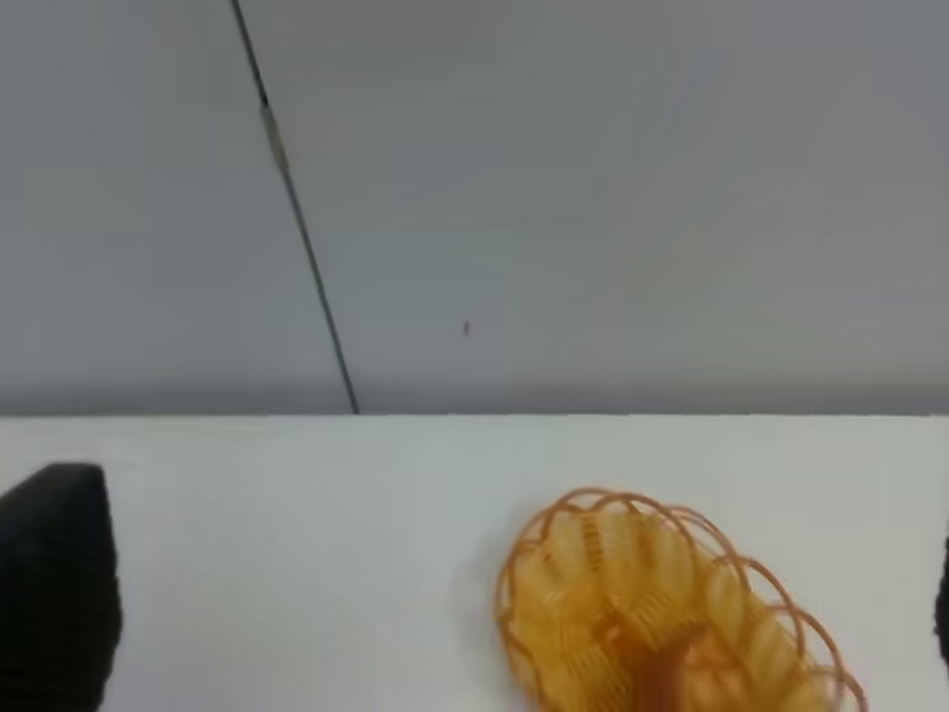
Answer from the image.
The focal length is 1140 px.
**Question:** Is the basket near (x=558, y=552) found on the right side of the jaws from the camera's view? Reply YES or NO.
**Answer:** YES

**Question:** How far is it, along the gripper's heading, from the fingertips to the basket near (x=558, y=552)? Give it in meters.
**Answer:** 0.357

